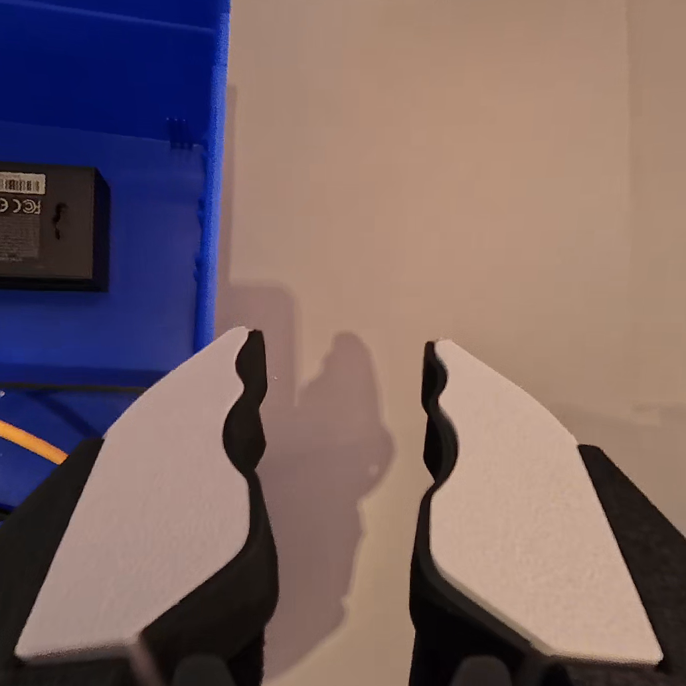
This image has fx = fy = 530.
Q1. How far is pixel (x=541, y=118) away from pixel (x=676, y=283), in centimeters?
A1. ~14.3 centimeters.

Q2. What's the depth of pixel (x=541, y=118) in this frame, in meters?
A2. ~0.324 meters.

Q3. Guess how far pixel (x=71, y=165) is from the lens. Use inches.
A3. ~9.8 inches.

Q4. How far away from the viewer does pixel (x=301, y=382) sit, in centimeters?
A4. ~27.7 centimeters.

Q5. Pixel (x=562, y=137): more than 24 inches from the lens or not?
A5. No.

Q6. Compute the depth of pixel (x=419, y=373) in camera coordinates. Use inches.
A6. ~11.3 inches.

